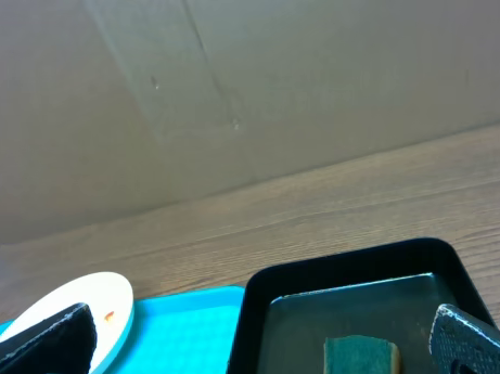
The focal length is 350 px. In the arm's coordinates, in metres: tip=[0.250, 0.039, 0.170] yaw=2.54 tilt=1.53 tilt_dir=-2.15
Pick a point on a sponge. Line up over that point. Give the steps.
Sponge: at (361, 361)
Spot straight below the gripper: below the image
Offset right in the image ~ 0.020 m
Offset up in the image ~ 0.093 m
Image right, in the arm's axes = (cos(yaw), sin(yaw)) = (cos(2.54), sin(2.54)) = (-0.824, 0.566)
Image up, in the arm's axes = (-sin(yaw), cos(yaw)) = (-0.566, -0.824)
Move = offset right * image right + offset up * image up = 0.020 * (-0.824, 0.566) + 0.093 * (-0.566, -0.824) = (-0.069, -0.065) m
Target = tip + move = (0.250, 0.039) + (-0.069, -0.065) = (0.181, -0.026) m
Distance to move = sqrt((-0.069)**2 + (-0.065)**2) = 0.095 m
Lined up already (within 0.02 m)? 0.095 >= 0.02, so no
